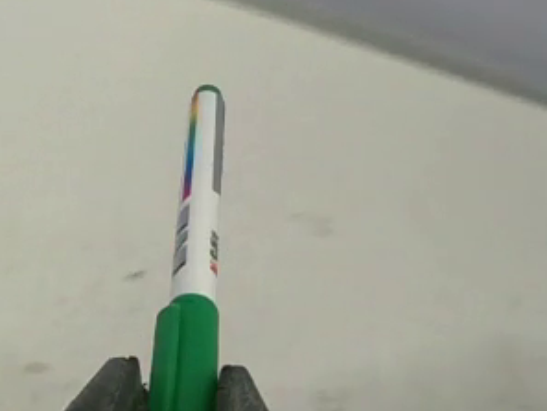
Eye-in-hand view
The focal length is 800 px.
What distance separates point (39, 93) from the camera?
55.4 cm.
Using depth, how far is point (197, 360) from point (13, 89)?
45.2 cm.
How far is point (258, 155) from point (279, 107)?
5.8 cm.
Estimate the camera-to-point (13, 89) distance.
54.6 cm.
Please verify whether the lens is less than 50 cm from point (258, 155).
No.
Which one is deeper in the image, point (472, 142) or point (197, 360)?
Point (472, 142).
